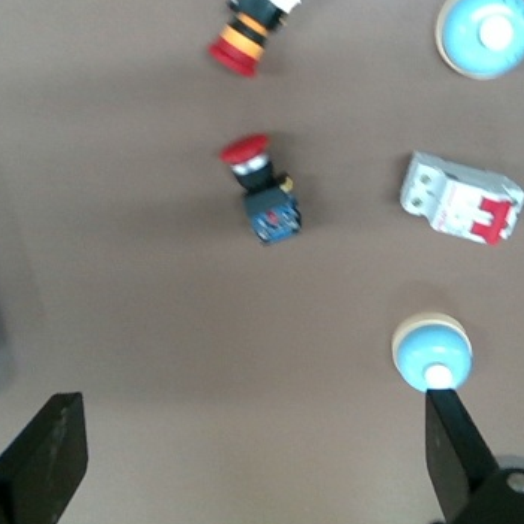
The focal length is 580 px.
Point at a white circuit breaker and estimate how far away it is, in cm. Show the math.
Position in the image: (473, 203)
Endpoints: (403, 183), (516, 216)
Apparent size = √((516 − 403)² + (216 − 183)²) = 118 px
Physical size ≈ 8.0 cm
Distance from the camera = focal length × physical size ÷ apparent size = 580 × 8.0 ÷ 118 = 39.3 cm
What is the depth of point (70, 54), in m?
0.43
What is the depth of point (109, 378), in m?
0.52
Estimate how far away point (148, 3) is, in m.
0.42
